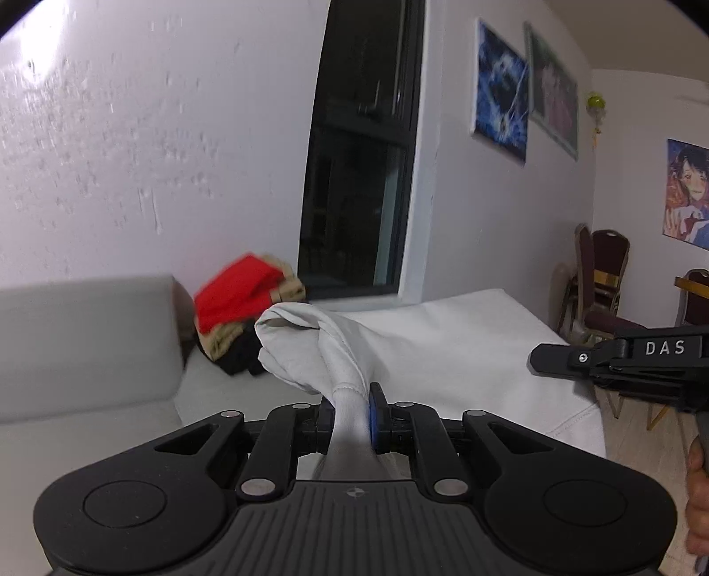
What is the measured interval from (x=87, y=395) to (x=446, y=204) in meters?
1.386

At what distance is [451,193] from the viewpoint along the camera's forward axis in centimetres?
132.3

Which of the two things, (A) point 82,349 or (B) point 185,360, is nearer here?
(A) point 82,349

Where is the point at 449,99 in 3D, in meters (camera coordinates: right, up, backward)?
(0.375, 0.903, -1.167)

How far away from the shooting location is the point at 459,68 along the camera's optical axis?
1.140 metres

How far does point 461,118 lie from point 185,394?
1.441m

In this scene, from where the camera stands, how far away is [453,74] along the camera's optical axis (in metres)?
1.138

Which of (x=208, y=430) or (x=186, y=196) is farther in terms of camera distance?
(x=186, y=196)

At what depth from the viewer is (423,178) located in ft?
4.143

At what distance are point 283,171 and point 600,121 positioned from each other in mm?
3151

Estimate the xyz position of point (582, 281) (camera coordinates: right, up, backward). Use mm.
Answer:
(1335, 179, -1667)

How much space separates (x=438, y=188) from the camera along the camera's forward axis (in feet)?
4.167

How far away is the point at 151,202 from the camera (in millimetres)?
620

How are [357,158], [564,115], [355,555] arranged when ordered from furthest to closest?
[564,115], [357,158], [355,555]

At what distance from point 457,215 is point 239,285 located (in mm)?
1052

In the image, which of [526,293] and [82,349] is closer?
[82,349]

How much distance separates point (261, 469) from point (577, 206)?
2902mm

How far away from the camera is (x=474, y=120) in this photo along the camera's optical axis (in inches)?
49.98

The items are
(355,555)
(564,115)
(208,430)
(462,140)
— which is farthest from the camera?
(564,115)

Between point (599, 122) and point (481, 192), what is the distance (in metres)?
2.201

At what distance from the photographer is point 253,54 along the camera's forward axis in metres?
0.635

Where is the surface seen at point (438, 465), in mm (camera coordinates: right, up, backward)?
(17, -35, -67)

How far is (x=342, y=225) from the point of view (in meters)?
1.121
